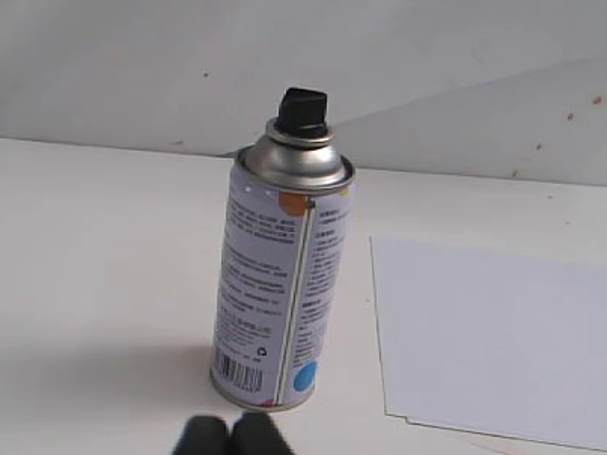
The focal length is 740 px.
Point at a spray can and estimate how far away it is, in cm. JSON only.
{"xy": [274, 280], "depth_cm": 34.9}
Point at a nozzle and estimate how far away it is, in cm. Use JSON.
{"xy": [300, 107], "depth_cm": 32.6}
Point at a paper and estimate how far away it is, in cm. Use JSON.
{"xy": [542, 341], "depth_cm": 47.8}
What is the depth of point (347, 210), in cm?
34.3
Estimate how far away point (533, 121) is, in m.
0.667
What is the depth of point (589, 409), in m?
0.425
